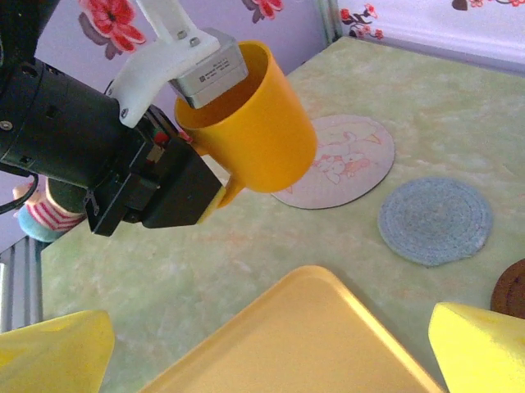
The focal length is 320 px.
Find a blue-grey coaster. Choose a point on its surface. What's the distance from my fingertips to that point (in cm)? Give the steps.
Where the fingertips would meet: pixel (270, 321), depth ≈ 9.3 cm
Blue-grey coaster: pixel (435, 222), depth ≈ 32.4 cm
Forward = object depth - fingertip depth = 32.4 - 9.3 = 23.1 cm
Right of the fingertips ≈ 17.2 cm
Down from the fingertips ≈ -1.1 cm
Distance = √(forward² + right² + down²) = √(23.1² + 17.2² + (-1.1)²) = 28.8 cm
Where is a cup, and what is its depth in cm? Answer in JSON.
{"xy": [258, 123], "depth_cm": 20.6}
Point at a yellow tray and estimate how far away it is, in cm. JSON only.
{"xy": [303, 336], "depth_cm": 30.1}
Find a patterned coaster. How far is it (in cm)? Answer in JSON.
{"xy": [349, 160], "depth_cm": 42.4}
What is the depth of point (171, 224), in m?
0.21
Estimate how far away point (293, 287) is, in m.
0.34
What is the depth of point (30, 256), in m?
0.55
